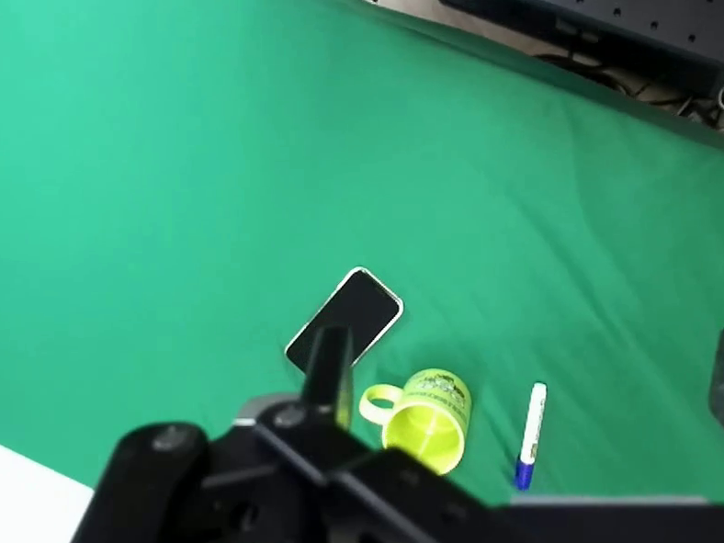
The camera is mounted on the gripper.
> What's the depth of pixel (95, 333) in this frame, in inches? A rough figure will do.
approx. 35in
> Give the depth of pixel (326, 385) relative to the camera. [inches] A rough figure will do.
approx. 5in
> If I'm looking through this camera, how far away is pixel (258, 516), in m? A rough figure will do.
approx. 0.12m
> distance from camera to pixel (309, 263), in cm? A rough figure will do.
approx. 78cm
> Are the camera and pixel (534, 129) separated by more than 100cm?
no
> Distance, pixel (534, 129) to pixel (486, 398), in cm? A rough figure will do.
approx. 31cm
